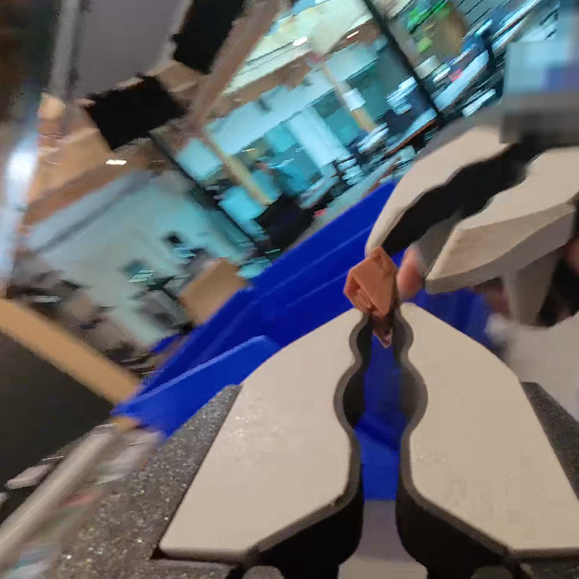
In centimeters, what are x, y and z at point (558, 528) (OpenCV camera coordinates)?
(4.0, 3.6, 5.5)

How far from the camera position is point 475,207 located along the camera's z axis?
0.616 ft

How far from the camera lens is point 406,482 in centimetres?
6.7

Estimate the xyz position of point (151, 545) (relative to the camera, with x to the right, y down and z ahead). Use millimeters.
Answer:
(-19, 38, 66)

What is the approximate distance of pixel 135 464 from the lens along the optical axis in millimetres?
606

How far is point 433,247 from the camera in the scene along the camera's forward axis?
191mm

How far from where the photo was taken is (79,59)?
2.308ft

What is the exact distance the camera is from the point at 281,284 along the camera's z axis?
540mm

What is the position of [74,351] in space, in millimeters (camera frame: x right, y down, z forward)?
(-254, 86, 613)

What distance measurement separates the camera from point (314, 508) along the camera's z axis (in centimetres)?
6.6

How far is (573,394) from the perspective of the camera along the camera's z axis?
273 mm

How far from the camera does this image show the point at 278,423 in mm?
85
